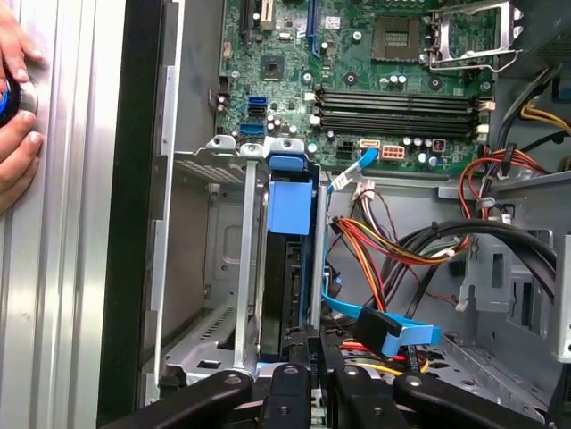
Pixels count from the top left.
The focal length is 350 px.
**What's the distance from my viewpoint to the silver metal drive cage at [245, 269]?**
~0.184 meters

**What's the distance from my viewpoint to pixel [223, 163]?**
~0.216 meters

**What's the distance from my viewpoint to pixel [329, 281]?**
~0.307 meters

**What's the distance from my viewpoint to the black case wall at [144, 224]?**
~0.169 meters

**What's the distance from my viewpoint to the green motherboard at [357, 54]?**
~0.319 meters

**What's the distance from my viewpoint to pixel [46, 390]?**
~0.348 meters

